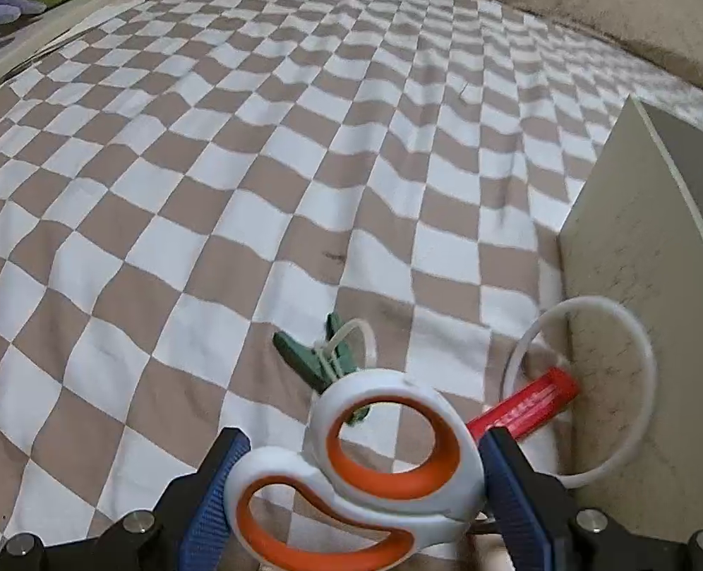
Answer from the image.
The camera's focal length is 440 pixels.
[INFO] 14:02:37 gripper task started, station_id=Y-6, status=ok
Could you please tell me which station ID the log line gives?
Station Y-6
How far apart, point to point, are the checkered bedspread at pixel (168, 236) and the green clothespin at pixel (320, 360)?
113 mm
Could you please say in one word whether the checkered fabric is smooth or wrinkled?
Wrinkled
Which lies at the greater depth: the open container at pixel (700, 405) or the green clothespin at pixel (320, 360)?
The green clothespin
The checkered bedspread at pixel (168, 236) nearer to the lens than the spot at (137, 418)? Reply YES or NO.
NO
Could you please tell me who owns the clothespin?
I'm sorry, but I can't tell from the photo who owns it.
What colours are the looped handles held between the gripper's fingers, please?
White and orange
